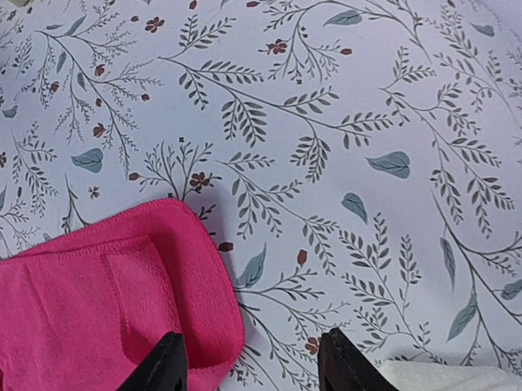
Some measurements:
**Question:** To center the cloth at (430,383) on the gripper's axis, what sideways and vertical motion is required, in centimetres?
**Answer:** right: 13.1 cm / down: 11.0 cm

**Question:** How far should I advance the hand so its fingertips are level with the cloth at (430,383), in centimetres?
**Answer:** 2.4 cm

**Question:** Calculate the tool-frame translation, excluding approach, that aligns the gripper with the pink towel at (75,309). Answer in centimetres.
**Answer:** left: 14.1 cm / down: 8.9 cm

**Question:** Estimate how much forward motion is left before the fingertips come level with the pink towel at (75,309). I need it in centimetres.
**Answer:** 8.4 cm

